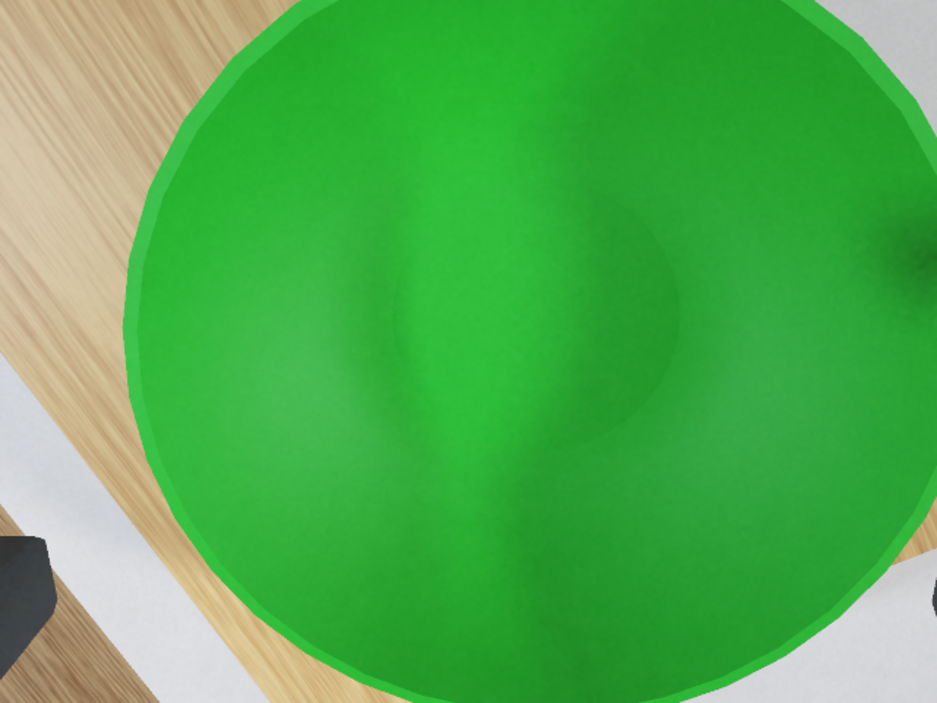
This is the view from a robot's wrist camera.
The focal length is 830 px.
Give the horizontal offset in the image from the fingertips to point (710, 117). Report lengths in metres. 0.047 metres to the right.
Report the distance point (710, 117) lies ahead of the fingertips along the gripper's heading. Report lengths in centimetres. Around 10.5 centimetres to go.
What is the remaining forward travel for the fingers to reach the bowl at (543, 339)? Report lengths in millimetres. Something like 121 millimetres.
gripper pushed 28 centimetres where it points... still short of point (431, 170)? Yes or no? no
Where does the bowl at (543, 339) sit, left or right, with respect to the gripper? Right!
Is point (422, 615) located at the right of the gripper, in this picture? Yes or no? no
